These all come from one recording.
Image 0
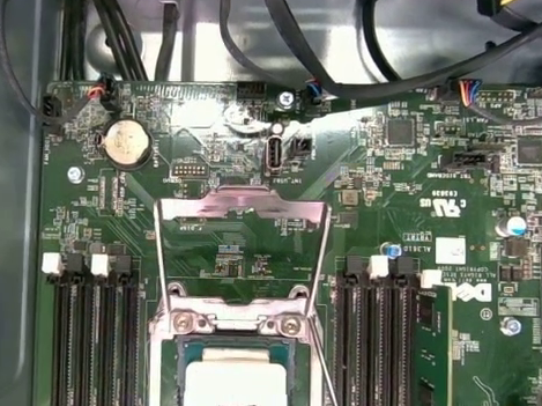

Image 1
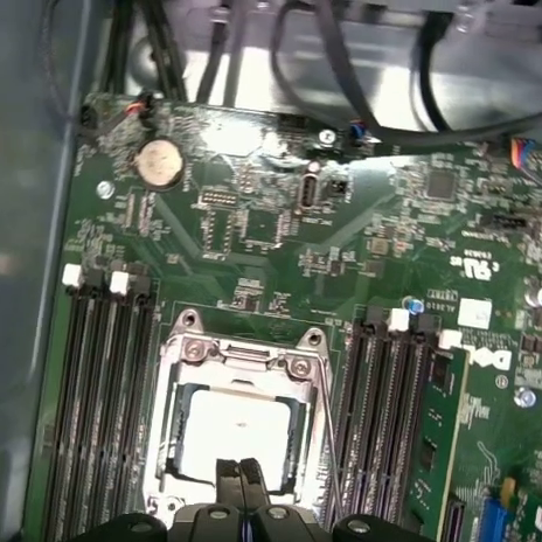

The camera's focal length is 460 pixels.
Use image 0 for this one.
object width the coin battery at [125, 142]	0.9 inches
